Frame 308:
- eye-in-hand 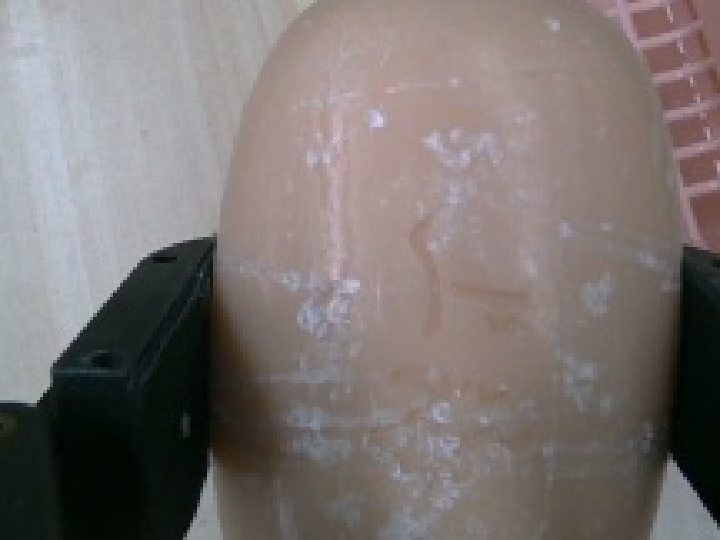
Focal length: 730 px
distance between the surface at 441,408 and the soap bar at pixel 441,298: 11 mm
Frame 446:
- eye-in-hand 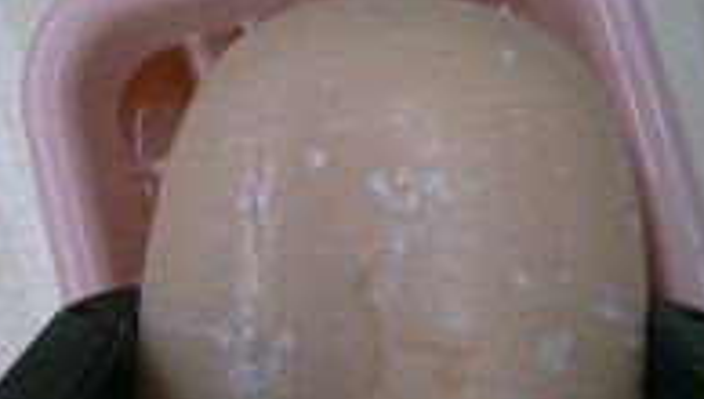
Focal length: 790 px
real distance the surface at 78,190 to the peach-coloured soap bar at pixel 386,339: 56 mm
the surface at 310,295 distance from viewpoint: 72 mm
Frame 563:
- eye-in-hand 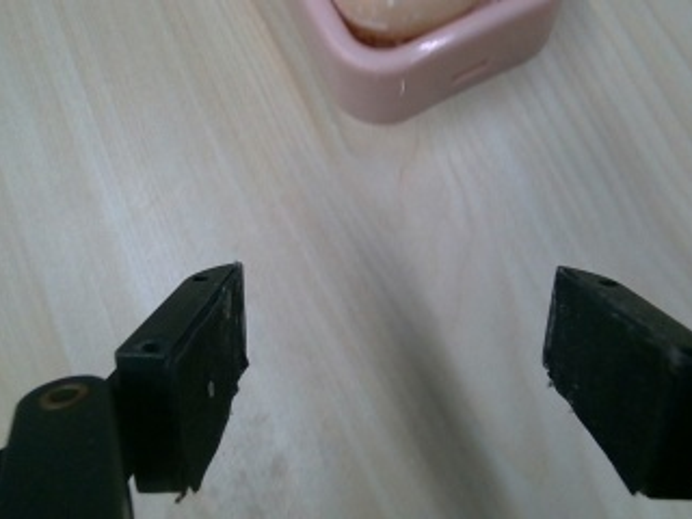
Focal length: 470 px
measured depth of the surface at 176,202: 173 mm
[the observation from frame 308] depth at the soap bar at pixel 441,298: 72 mm
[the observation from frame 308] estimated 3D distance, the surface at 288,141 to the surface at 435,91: 16 mm
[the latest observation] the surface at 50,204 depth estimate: 177 mm
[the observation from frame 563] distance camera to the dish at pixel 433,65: 145 mm
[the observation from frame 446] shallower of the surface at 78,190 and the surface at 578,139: the surface at 578,139
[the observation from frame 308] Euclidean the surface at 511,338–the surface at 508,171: 17 mm
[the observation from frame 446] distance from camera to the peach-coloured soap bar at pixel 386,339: 71 mm
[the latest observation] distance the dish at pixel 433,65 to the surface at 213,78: 85 mm
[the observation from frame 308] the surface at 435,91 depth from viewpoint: 74 mm
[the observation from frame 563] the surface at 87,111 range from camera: 182 mm
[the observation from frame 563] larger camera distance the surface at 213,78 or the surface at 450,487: the surface at 213,78
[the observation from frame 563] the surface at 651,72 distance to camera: 166 mm
